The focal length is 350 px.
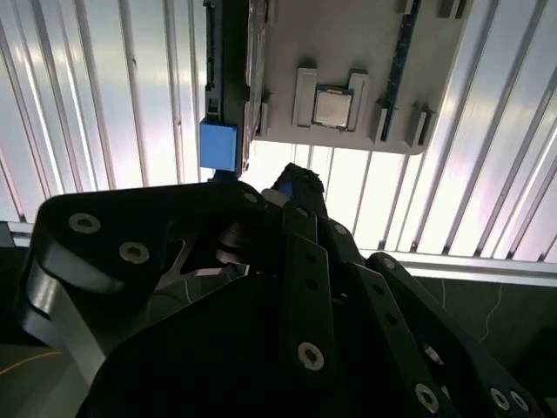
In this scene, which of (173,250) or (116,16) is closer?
(173,250)

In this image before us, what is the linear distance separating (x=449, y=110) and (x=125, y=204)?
34.0 centimetres

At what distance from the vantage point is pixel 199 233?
10.3 cm

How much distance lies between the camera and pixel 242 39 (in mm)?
172

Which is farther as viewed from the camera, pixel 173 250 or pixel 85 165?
pixel 85 165

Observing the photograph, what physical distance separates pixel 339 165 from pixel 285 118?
0.079 meters

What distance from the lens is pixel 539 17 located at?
296mm

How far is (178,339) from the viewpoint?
6.6 centimetres

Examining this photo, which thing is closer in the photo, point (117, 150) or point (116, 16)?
point (116, 16)

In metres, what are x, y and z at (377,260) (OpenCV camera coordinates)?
(0.036, 0.019, 0.123)

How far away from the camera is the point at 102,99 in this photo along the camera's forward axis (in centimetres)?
34.3

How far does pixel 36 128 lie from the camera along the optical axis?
0.360 m

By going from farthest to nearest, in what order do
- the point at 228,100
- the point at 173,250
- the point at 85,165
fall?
the point at 85,165 > the point at 228,100 > the point at 173,250

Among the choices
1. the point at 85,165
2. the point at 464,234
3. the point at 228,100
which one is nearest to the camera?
the point at 228,100

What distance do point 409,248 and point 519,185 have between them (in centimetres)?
13.6

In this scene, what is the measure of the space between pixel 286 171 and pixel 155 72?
230mm

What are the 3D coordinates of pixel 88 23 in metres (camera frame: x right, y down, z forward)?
(-0.171, -0.166, 0.309)

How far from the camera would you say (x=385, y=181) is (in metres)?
0.378

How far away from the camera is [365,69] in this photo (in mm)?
312

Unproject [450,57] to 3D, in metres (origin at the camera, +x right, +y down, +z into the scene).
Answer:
(0.156, -0.134, 0.307)

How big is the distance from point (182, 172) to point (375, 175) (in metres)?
0.212

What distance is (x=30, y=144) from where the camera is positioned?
0.369 meters
